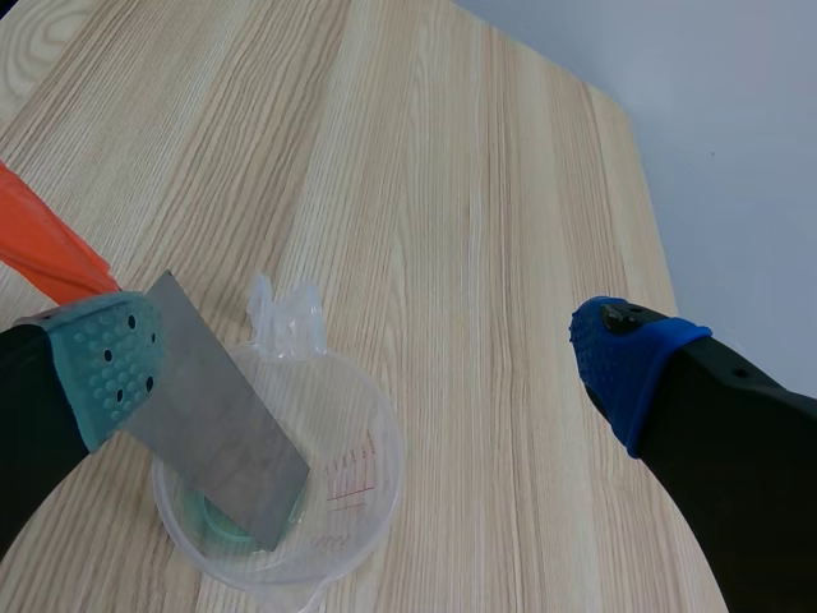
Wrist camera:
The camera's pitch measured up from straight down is 39°.
